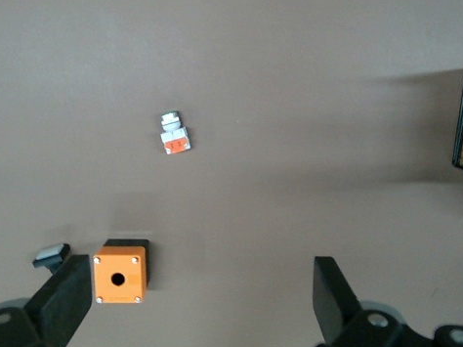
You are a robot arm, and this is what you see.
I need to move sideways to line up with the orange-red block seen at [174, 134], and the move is 2.7 in to the left.
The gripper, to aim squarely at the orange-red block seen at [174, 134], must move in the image up.
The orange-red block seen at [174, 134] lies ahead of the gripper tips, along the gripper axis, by 16.4 in.
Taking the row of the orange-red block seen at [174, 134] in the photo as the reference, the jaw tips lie below it.
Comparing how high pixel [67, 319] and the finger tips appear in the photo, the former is lower.
